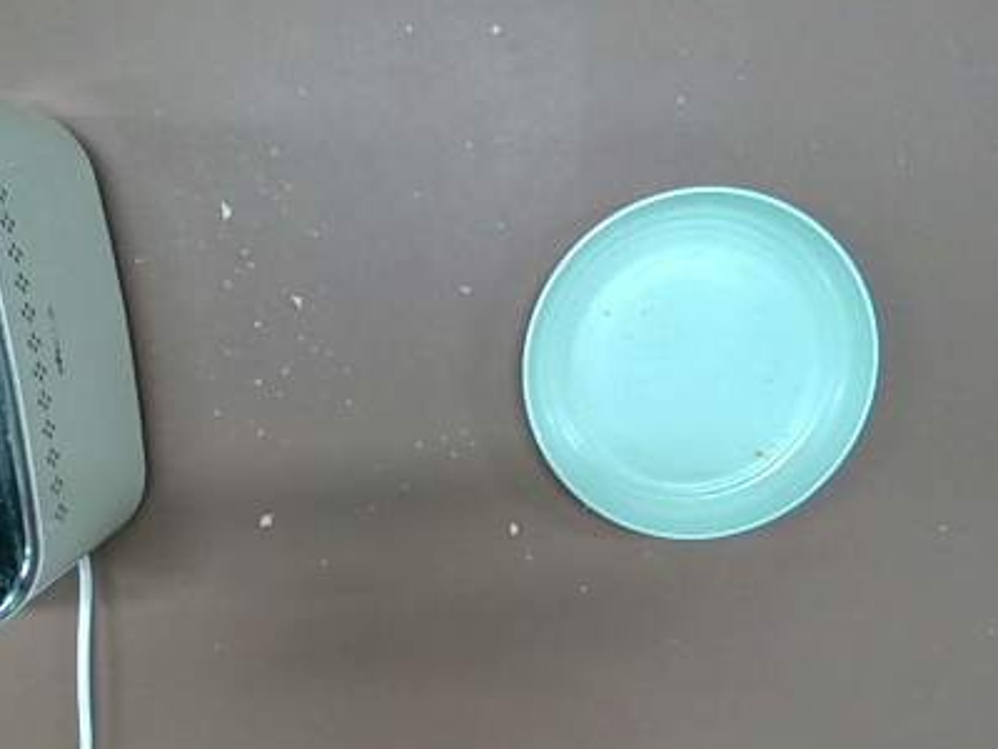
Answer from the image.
I'm about to grab the blue plate at pixel (702,335). How wide is it?
A. 41.7 cm
B. 188.3 cm
C. 19.7 cm
D. 88.7 cm
C
What is the distance between the camera and the blue plate at pixel (702,335)?
A. 102.6 cm
B. 55.4 cm
B
